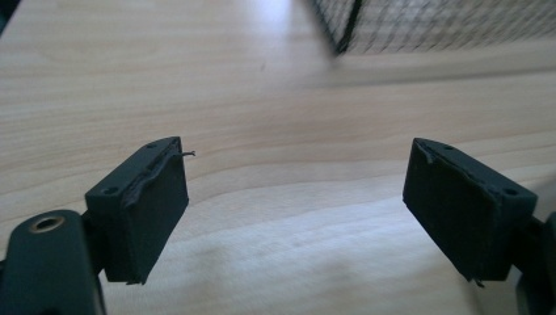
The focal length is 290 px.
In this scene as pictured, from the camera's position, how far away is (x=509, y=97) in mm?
211

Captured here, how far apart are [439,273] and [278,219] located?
0.083 m

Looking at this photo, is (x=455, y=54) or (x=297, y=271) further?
(x=455, y=54)

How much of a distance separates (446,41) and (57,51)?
310 mm

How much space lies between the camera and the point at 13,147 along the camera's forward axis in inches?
6.39

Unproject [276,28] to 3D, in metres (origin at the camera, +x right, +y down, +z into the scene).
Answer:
(-0.002, -0.107, 0.235)

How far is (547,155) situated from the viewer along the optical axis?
183 mm

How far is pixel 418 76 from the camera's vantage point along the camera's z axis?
216mm

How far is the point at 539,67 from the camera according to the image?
0.766 ft

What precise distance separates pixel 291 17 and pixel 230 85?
96 mm

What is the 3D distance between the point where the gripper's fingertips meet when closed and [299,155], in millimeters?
64

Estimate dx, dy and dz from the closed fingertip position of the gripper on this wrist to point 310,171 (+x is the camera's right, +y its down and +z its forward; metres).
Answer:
(0.014, 0.013, 0.058)

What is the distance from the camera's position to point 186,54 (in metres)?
0.212

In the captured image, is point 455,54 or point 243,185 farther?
point 455,54

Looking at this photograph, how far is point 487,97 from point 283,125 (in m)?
0.155

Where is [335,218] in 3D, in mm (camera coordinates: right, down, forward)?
(30, 32, 151)

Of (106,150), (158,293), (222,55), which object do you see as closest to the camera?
(158,293)

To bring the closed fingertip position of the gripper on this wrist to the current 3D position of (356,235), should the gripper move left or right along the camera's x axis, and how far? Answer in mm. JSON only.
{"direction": "right", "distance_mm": 35}

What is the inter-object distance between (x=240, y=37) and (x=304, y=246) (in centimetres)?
16.8

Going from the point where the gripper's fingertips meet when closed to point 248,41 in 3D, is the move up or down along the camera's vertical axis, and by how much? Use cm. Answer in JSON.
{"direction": "up", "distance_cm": 8.7}

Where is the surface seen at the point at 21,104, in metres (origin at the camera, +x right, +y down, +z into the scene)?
(-0.163, -0.034, 0.179)

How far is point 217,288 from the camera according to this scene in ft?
0.427

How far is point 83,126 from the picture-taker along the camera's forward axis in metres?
0.173

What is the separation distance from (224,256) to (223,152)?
0.197 ft

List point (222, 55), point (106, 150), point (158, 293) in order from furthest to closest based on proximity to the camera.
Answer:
point (222, 55), point (106, 150), point (158, 293)

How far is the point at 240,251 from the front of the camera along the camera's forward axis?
0.459 feet

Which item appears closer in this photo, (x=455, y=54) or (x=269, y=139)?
(x=269, y=139)
